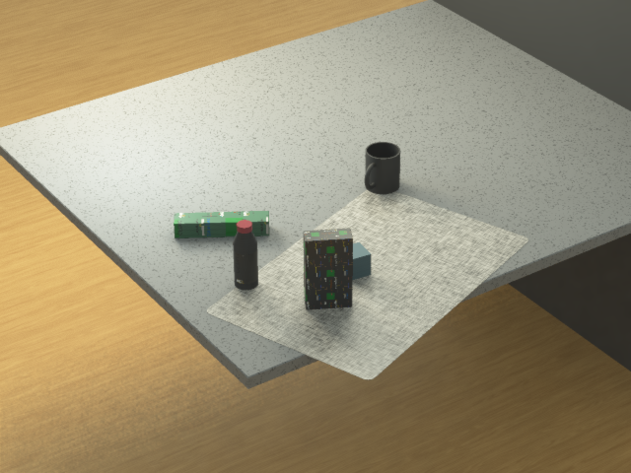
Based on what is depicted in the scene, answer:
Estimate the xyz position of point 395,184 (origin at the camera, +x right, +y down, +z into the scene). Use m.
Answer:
(0.175, -0.112, 3.685)

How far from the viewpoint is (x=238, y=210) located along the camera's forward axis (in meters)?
3.634

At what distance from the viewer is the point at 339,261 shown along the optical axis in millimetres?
3260

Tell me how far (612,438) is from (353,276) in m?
1.025

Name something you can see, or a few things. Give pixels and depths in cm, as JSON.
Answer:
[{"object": "bottle", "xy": [245, 256], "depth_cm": 333.1}]

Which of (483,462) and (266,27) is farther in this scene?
(266,27)

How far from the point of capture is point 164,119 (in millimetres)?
3982

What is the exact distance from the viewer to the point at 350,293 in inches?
130.00

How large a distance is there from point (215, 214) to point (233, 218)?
41 mm

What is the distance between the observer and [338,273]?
3.274 meters

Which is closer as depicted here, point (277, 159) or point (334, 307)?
point (334, 307)

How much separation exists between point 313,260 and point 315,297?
8.5 centimetres

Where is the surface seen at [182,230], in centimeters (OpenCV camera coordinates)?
(-27.6, -1.3, 352.8)

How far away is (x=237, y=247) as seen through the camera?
130.96 inches

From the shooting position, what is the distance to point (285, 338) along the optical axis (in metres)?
3.234

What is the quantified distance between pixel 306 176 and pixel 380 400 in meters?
0.735

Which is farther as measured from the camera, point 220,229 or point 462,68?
point 462,68

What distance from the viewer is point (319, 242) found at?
3.233m
